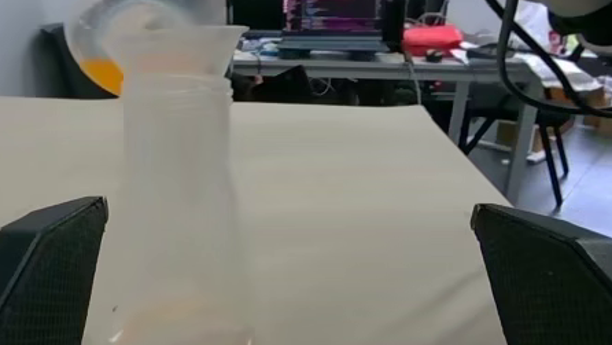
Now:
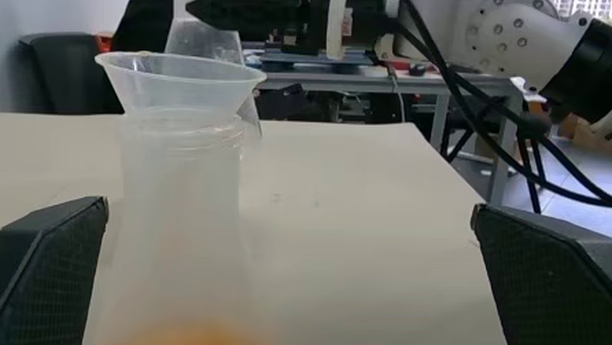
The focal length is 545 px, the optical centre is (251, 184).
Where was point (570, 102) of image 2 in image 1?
moved
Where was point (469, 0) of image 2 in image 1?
moved
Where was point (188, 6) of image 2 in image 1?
moved
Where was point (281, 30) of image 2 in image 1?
moved
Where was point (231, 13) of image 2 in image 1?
moved
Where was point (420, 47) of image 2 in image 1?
moved
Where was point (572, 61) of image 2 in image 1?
moved
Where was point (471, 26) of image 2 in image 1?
moved
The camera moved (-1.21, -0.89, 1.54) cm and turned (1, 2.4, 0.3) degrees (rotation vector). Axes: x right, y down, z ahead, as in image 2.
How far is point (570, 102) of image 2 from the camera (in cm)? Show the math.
Same point in image 1: it moved, so can't triangulate
Estimated depth ~ 32.4 cm
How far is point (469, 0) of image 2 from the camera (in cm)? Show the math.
Same point in image 1: it moved, so can't triangulate
Estimated depth ~ 32.2 cm
